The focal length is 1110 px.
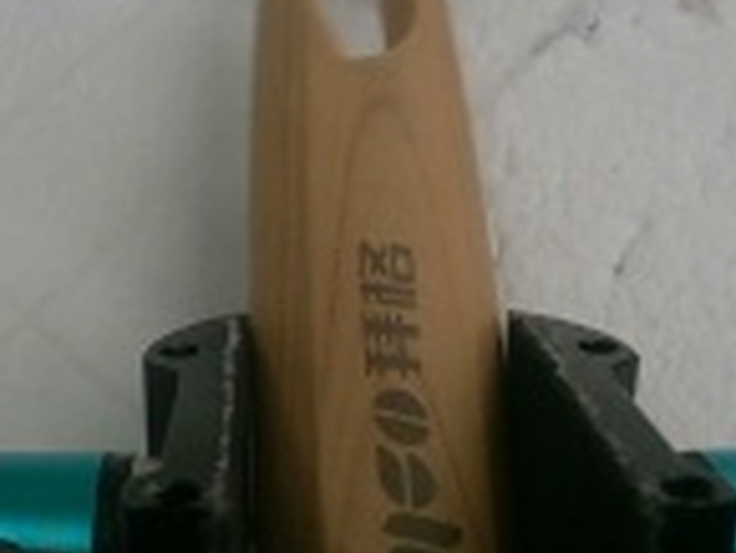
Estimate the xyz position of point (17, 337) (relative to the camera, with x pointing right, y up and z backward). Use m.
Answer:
(-0.037, -0.006, -0.114)

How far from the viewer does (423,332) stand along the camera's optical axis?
87mm

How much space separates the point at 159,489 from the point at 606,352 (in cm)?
4.0

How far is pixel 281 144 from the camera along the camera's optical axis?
0.098 metres

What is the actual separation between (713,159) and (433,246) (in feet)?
0.182

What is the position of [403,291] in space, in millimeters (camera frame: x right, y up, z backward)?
(3, -1, -88)

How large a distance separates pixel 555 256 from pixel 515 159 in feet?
0.042

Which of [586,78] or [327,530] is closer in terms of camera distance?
[327,530]

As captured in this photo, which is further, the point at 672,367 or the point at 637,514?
the point at 672,367

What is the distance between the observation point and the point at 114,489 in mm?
75

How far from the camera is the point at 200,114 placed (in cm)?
12.9

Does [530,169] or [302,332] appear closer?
[302,332]

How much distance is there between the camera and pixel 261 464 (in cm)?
8.7

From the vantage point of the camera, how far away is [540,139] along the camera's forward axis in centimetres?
13.2

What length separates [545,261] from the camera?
0.408 ft

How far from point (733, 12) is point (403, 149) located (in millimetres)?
68

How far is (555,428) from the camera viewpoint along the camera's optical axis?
0.267ft

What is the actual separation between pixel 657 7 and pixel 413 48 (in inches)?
2.09

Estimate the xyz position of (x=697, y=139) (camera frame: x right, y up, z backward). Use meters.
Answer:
(0.038, 0.016, -0.134)

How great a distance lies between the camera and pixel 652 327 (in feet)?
0.400

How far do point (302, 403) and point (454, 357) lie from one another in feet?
0.040
